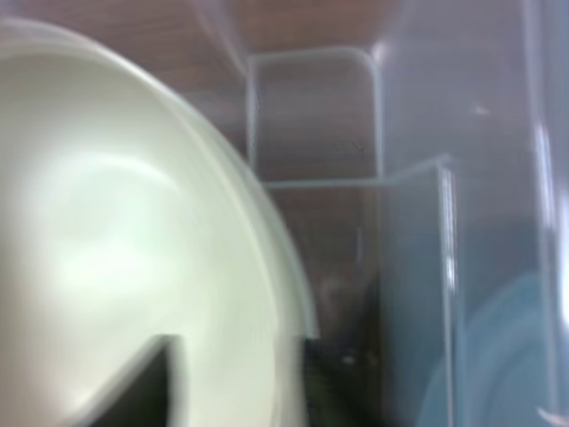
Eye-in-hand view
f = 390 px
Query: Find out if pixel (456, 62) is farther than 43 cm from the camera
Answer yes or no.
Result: No
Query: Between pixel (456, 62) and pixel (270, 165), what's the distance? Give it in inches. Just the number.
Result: 4.5
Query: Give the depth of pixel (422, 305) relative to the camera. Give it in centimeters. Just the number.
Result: 20.8
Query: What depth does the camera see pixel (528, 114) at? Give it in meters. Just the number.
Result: 0.212
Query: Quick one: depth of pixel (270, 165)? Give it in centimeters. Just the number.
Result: 22.3
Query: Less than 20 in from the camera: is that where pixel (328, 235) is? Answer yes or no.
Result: Yes
